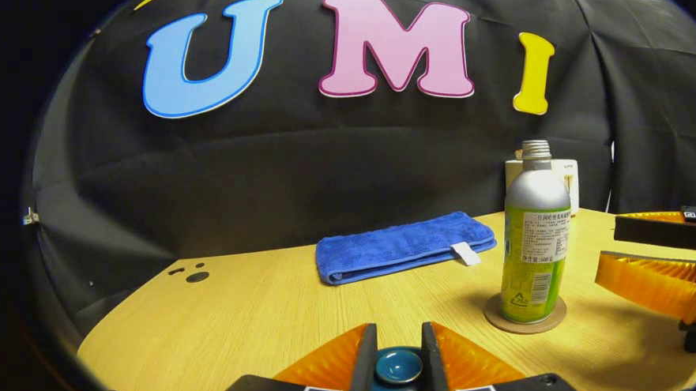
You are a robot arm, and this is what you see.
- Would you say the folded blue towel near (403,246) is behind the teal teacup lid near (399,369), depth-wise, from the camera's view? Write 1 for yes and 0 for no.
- 1
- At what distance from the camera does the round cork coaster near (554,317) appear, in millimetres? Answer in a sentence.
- In camera coordinates, the round cork coaster near (554,317) has a depth of 162 mm.
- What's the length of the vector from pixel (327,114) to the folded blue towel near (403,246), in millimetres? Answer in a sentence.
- The segment joining pixel (327,114) and the folded blue towel near (403,246) has a length of 332 mm.
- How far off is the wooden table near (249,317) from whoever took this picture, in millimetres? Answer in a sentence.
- The z-distance from the camera to the wooden table near (249,317) is 291 mm.
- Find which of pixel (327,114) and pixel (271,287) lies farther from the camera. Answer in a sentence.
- Of pixel (327,114) and pixel (271,287), the one sitting further away is pixel (327,114).
